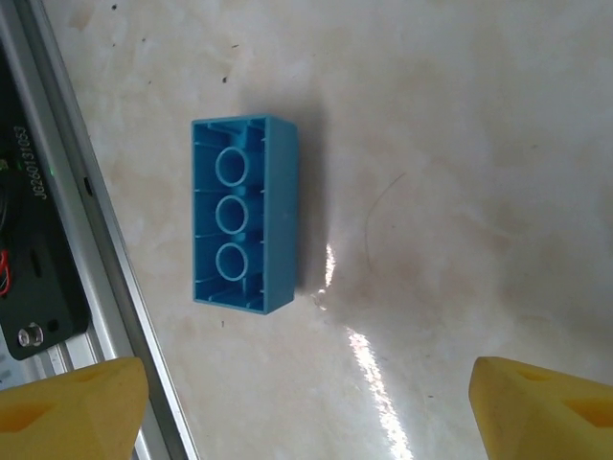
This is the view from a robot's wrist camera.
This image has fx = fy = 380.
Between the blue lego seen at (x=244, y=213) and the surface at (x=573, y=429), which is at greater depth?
the blue lego seen at (x=244, y=213)

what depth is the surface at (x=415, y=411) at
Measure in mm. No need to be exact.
~128 mm

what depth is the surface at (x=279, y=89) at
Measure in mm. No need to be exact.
~140 mm

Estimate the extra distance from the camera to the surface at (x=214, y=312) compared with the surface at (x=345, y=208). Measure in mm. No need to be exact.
~31 mm

